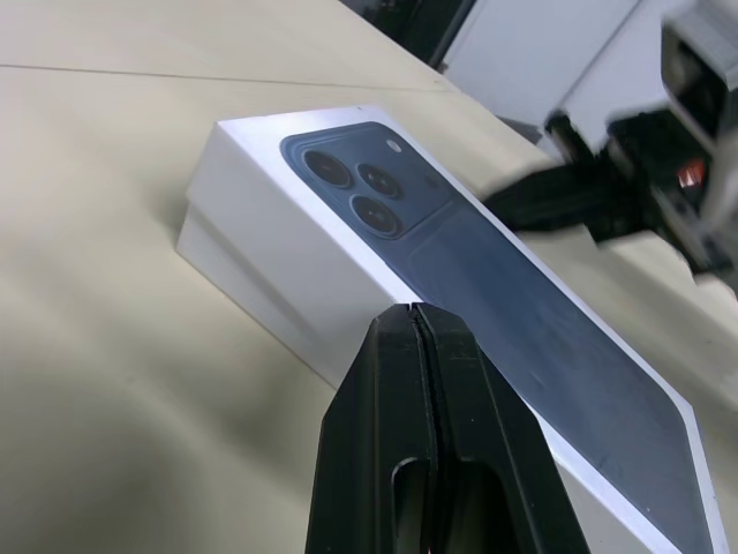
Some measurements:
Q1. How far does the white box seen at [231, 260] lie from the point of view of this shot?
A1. 12.5 centimeters from the camera.

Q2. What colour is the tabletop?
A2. Cream or pale beige

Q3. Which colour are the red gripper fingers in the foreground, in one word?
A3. Black

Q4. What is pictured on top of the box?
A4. The back of a smartphone

